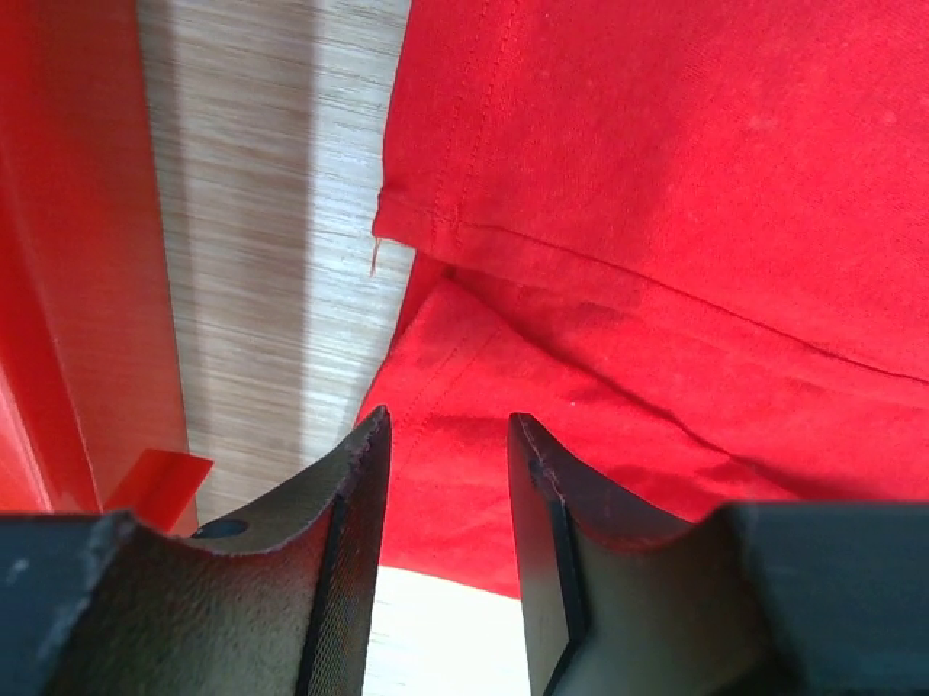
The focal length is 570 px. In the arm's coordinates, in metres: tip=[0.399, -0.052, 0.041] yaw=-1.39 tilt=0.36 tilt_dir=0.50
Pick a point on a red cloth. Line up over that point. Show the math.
Red cloth: pixel (659, 203)
Spot straight below the gripper: (461, 378)
Gap right in the picture: about 0.047 m
Gap up in the picture: about 0.053 m
Picture right, in the arm's axes = (cos(yaw), sin(yaw)) = (cos(-1.39), sin(-1.39)) = (0.180, -0.984)
Picture up, in the arm's axes = (-sin(yaw), cos(yaw)) = (0.984, 0.180)
Move = gap right * picture right + gap up * picture up = 0.047 * (0.180, -0.984) + 0.053 * (0.984, 0.180) = (0.061, -0.037) m
Goal = tip + move = (0.399, -0.052) + (0.061, -0.037) = (0.460, -0.089) m
Length of the move = sqrt(0.061^2 + (-0.037)^2) = 0.071 m
Lined up to begin with (within 0.02 m)? 0.071 >= 0.02, so no
